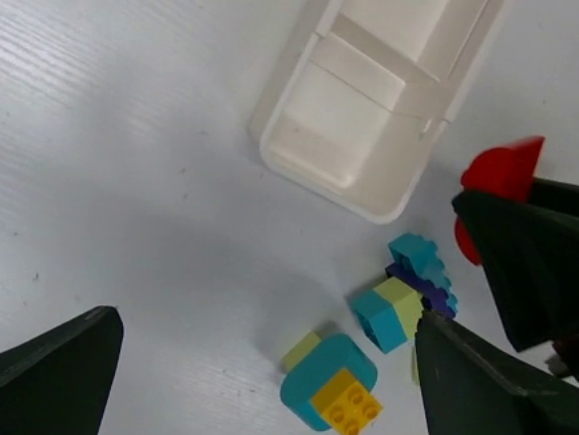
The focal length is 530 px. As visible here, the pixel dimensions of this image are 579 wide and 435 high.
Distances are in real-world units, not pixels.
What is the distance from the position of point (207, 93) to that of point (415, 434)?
32.6cm

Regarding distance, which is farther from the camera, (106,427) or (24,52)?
(106,427)

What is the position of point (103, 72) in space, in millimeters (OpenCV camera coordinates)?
(-106, -82, 304)

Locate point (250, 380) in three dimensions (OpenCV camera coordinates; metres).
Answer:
(-0.028, 0.120, 0.377)

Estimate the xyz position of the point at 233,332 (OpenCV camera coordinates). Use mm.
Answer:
(-40, 81, 364)

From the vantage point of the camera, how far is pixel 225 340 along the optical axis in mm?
363

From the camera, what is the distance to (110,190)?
0.318 metres

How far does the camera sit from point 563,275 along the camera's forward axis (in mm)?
216

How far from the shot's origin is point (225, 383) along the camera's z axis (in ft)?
1.216

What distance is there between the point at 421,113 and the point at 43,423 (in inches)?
11.37

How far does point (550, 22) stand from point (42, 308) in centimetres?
40.4

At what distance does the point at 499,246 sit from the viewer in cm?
24.2

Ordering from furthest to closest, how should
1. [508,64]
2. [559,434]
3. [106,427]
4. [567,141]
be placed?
[567,141] → [508,64] → [106,427] → [559,434]

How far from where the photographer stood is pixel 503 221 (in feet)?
0.779

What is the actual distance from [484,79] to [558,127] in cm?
8.1

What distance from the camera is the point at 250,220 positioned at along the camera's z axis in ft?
1.153

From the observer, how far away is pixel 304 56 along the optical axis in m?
0.280

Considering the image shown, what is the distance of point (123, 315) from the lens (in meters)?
0.336

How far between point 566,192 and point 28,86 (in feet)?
0.937

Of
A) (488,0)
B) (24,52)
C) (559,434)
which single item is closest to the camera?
(559,434)

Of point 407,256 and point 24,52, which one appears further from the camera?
point 407,256

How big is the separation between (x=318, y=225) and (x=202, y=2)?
0.158 metres

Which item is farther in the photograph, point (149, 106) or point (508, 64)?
point (508, 64)
